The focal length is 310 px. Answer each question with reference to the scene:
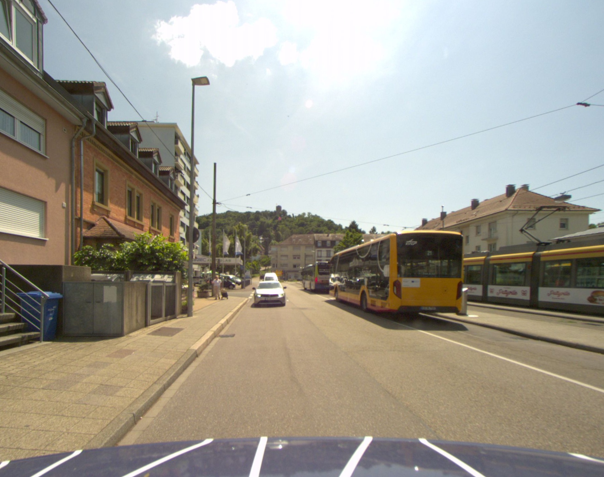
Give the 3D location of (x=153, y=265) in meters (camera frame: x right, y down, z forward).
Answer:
(-5.57, 1.00, 10.86)

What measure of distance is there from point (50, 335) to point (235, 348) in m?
4.05

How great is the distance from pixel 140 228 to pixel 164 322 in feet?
33.0

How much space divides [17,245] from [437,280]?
44.0 ft

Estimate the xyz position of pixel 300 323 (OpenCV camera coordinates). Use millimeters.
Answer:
(-126, 3199, 11287)

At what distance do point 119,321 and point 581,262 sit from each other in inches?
697

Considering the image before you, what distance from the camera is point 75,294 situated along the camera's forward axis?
6.24m

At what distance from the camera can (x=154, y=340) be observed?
274 inches

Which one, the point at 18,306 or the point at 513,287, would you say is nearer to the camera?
the point at 18,306

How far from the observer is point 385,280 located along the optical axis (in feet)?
38.2

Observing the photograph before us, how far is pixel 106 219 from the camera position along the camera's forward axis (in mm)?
13561

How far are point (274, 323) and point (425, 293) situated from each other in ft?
17.5

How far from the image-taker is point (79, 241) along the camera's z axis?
1114 centimetres

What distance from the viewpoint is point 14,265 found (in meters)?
8.14

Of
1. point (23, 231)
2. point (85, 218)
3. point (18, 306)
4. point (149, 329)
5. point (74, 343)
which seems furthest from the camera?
point (85, 218)

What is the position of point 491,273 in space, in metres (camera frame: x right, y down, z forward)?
(10.96, 2.25, 19.72)

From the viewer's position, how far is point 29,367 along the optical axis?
421 cm

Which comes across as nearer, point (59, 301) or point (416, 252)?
point (59, 301)

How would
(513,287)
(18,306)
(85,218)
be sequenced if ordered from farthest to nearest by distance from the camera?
(513,287) > (85,218) > (18,306)

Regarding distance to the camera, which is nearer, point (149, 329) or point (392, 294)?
point (149, 329)

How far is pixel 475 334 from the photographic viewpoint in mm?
10110

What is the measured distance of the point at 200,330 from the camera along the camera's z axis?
873 cm

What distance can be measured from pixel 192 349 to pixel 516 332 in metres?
9.59
